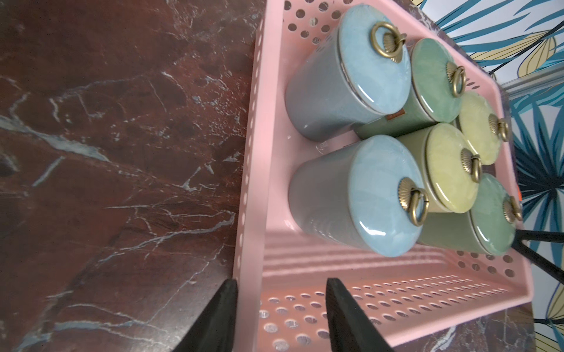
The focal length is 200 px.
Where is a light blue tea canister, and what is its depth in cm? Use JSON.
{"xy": [349, 86], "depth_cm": 13.8}
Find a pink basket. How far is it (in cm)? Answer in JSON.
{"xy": [424, 291], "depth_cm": 20.6}
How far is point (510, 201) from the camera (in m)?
0.21
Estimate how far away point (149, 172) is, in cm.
15.0
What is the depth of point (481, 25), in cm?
42.8
